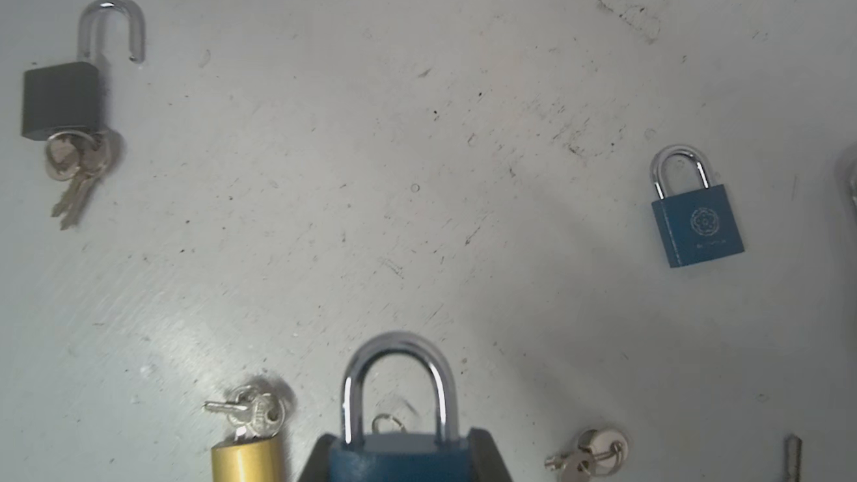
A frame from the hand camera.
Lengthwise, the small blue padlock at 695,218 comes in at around 43 millimeters.
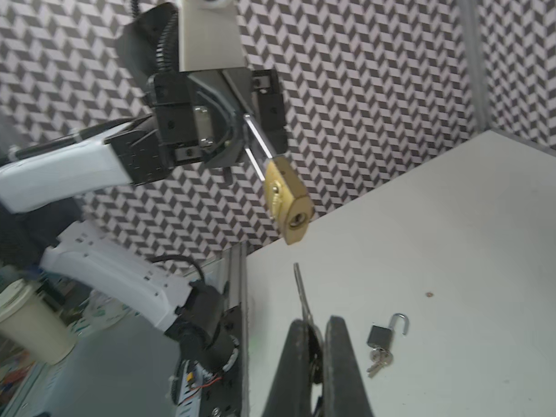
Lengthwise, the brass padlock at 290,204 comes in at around 36 millimeters.
